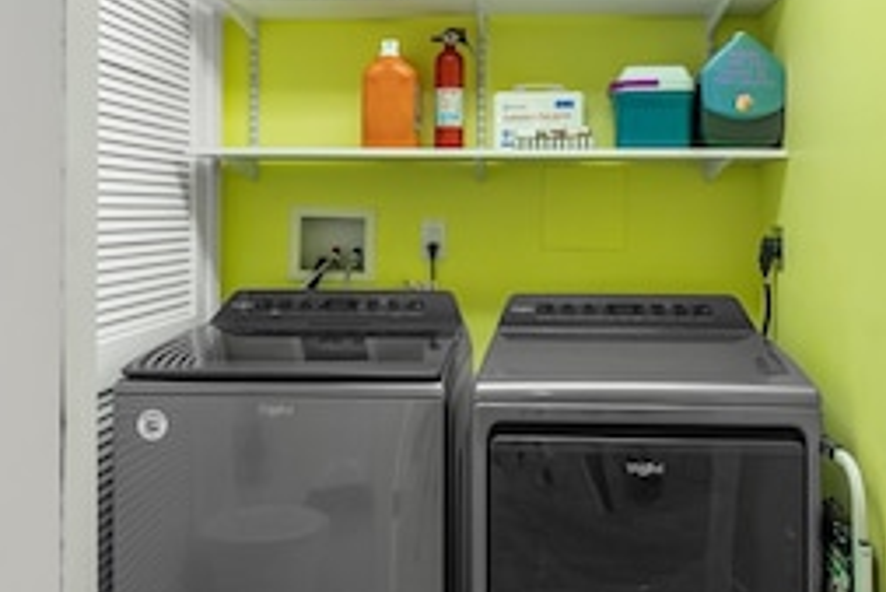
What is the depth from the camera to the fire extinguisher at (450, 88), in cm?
265.6
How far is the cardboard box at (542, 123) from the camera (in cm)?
256.8
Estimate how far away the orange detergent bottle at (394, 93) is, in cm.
263.5
